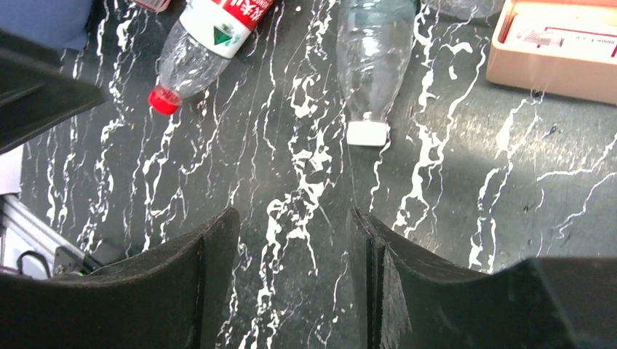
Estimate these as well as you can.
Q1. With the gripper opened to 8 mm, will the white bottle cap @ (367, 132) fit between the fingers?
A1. no

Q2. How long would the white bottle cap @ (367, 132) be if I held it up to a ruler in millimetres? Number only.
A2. 34

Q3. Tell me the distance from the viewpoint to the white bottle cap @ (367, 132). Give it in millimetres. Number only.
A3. 251

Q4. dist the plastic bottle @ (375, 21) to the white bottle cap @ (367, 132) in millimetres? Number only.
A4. 82

